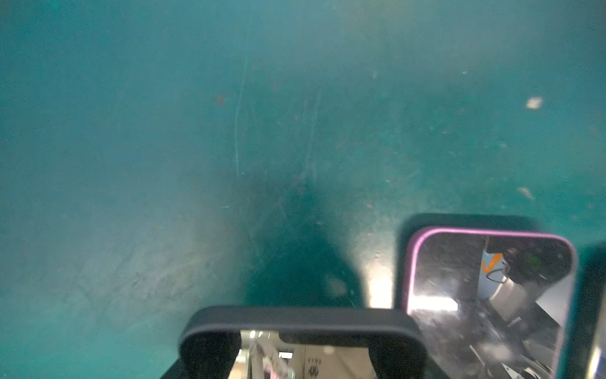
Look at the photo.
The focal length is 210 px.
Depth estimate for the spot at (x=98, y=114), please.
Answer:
4.0 inches.
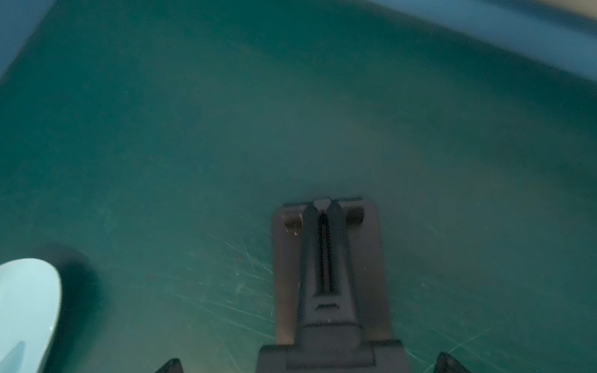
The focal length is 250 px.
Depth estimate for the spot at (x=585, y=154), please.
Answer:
6.5 inches.
